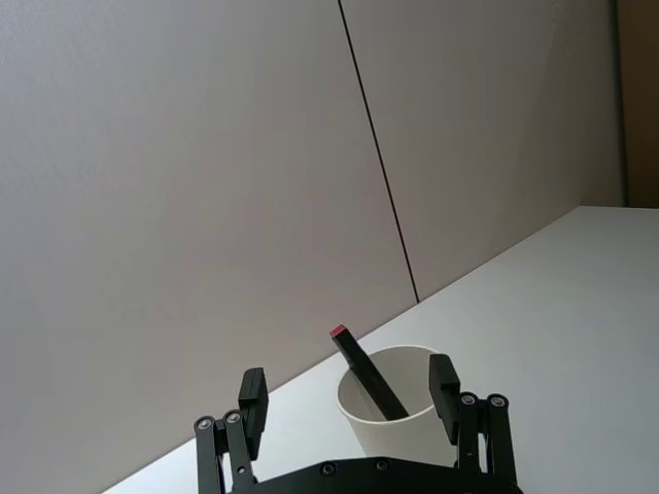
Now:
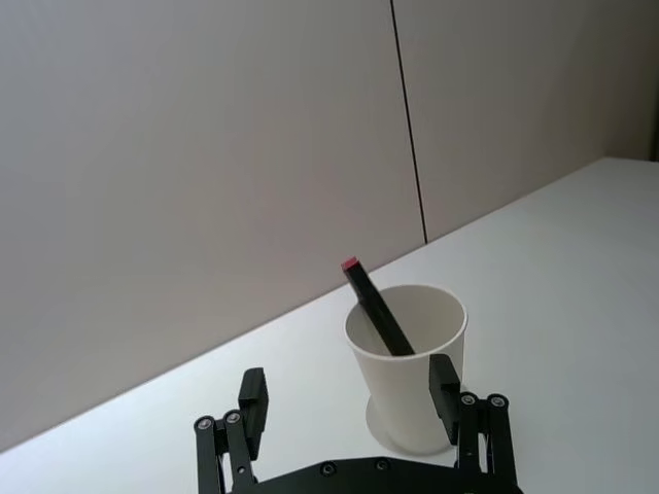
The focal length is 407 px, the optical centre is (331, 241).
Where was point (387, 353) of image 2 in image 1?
[382, 418]
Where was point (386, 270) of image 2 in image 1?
[377, 334]
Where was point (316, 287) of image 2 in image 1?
[310, 356]
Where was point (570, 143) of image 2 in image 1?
[543, 197]
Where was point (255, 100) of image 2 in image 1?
[241, 181]
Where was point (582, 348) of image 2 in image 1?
[577, 398]
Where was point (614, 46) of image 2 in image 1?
[567, 109]
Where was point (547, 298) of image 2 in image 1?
[538, 350]
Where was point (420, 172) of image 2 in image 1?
[403, 235]
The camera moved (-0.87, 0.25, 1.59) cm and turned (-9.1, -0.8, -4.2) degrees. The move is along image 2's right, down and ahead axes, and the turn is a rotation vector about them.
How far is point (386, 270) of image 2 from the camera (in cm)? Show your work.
In image 1: (377, 334)
Lens distortion: small
With the camera's turn undone = (377, 334) rotated by (9.1, 0.8, 4.2) degrees = (377, 271)
Disparity in x = 377 − 386 = -9 px, too small to triangulate
Depth by eye ≈ 56.9 cm
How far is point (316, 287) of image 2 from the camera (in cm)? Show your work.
In image 1: (310, 356)
Lens distortion: small
With the camera's turn undone = (310, 356) rotated by (9.1, 0.8, 4.2) degrees = (310, 287)
Disparity in x = 310 − 316 = -6 px, too small to triangulate
Depth by eye ≈ 54.3 cm
